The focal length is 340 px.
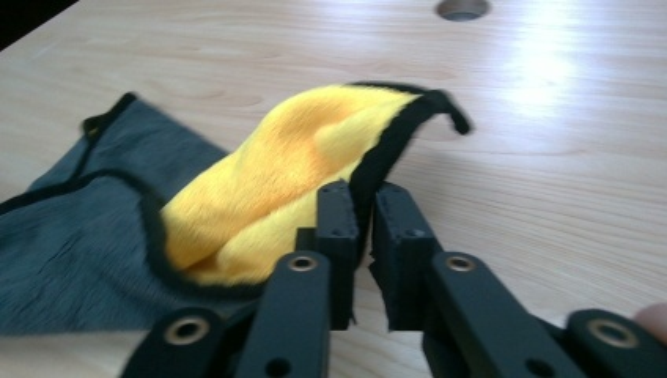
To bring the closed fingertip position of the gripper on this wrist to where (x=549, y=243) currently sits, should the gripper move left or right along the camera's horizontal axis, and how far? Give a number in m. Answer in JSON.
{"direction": "right", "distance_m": 0.104}

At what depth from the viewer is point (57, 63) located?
40.1cm

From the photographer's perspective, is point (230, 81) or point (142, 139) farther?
point (230, 81)

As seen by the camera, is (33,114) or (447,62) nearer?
(447,62)

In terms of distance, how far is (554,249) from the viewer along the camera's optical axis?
0.572ft

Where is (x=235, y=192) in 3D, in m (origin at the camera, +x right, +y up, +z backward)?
(-0.052, -0.002, -0.182)

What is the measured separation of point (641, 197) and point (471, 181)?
86 mm

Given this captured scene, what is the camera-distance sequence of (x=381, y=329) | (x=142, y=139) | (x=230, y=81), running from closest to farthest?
(x=381, y=329)
(x=142, y=139)
(x=230, y=81)

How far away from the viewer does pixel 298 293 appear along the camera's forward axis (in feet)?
0.203

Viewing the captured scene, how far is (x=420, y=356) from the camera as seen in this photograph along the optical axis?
156 mm

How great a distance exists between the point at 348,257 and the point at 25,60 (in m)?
0.542

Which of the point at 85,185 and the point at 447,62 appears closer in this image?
the point at 85,185

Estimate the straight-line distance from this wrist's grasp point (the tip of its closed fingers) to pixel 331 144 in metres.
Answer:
0.064

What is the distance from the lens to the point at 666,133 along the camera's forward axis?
20.4 cm

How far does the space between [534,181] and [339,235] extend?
16.9cm

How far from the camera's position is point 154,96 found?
12.72 inches

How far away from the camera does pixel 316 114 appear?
0.174m

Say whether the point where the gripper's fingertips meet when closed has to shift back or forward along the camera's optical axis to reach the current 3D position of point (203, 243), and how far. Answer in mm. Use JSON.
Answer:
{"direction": "forward", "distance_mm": 76}

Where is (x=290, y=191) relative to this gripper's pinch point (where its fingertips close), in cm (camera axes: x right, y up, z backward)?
(-3.1, 0.5, -6.5)

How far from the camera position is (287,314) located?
5.7 cm

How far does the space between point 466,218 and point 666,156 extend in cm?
12.0

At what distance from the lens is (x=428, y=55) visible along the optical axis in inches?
11.34

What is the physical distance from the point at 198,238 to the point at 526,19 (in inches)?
12.47

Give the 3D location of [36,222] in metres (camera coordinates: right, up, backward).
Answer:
(-0.203, -0.024, -0.233)

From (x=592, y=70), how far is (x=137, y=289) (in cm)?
33.1

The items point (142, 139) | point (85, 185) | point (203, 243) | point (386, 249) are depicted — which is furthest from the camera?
point (142, 139)

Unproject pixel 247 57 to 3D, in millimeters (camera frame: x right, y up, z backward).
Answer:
(-84, 129, -335)
